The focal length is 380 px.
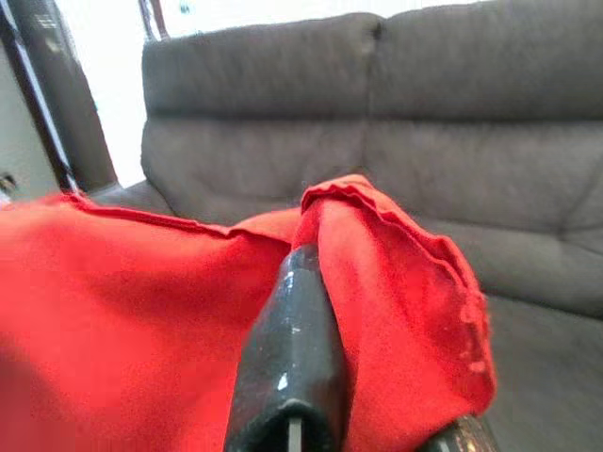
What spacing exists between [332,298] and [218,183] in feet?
3.013

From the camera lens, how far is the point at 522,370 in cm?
52.1

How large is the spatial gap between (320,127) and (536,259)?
505 millimetres

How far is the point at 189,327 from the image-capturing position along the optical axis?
111 millimetres

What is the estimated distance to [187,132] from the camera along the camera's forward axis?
3.262ft

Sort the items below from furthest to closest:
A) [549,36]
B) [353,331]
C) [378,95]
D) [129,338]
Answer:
[378,95] → [549,36] → [129,338] → [353,331]

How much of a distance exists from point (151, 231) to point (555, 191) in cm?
72.1

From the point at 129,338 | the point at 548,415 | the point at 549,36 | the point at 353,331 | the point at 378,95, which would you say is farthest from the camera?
the point at 378,95

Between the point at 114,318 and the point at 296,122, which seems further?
the point at 296,122

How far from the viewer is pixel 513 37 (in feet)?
2.075

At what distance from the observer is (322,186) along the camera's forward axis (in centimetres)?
9.3

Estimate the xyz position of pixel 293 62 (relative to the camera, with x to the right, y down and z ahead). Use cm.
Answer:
(-1.6, -34.6, 83.3)

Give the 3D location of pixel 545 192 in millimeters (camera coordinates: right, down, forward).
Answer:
(424, -49, 657)

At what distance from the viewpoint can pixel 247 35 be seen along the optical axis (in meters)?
0.882

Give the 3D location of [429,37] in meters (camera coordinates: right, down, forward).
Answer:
(0.237, -0.340, 0.703)

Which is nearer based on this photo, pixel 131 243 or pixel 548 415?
pixel 131 243

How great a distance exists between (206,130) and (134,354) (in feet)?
3.029

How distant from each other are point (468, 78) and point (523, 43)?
3.67 inches

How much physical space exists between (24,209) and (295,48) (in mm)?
801

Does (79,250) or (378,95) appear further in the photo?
(378,95)

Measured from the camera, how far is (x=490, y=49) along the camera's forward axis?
651 millimetres

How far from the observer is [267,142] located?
0.907 m

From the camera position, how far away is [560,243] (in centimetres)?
65.6
